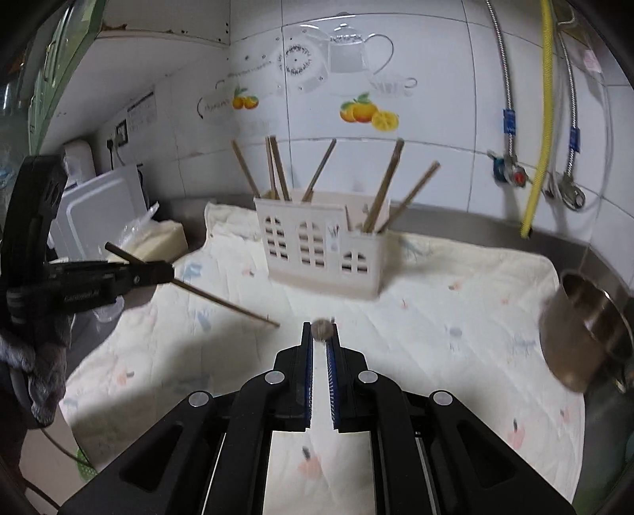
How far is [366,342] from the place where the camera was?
0.948ft

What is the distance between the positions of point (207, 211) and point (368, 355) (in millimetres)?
450

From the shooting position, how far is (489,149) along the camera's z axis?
0.289 metres

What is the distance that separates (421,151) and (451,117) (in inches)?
3.25

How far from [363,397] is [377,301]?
11.52 inches

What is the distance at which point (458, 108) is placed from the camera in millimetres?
277

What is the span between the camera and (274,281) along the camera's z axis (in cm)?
41.2

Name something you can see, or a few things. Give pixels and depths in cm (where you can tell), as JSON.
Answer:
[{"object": "holder", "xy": [321, 246], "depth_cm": 33.4}, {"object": "white board", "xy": [98, 213]}]

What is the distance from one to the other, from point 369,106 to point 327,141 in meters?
0.099

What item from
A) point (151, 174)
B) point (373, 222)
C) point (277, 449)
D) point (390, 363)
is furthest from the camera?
point (151, 174)

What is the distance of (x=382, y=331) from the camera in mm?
302

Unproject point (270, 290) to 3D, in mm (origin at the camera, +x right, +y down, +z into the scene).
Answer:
(-74, 35, 391)

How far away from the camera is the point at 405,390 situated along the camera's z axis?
8.87 inches

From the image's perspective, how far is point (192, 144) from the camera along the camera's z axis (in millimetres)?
479

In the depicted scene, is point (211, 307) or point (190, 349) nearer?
point (190, 349)

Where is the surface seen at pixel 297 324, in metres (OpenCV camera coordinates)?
(-0.026, 0.074, 0.323)

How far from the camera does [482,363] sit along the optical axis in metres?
0.233
